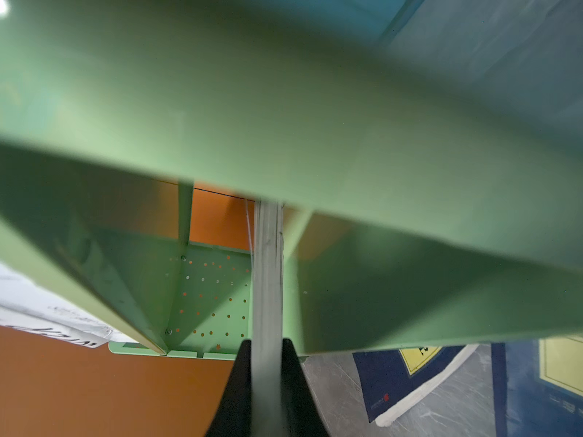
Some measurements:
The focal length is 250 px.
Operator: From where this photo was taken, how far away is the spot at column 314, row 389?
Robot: Estimated at 46.1 cm.
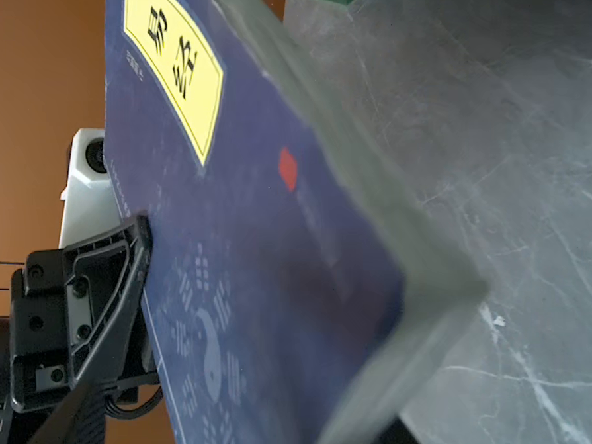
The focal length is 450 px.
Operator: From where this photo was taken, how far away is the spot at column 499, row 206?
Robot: Estimated at 31.8 cm.
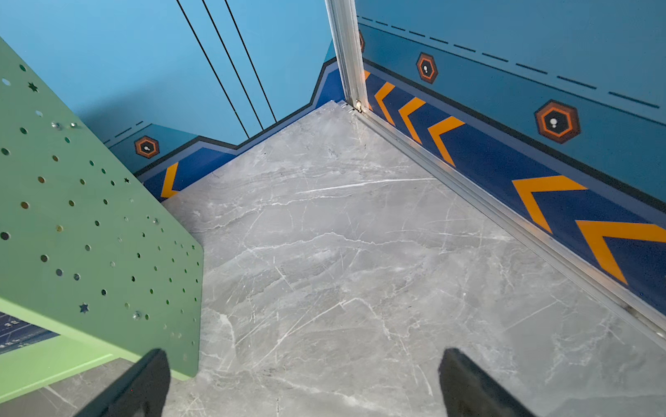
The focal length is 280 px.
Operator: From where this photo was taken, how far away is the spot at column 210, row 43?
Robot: Estimated at 48.0 cm.
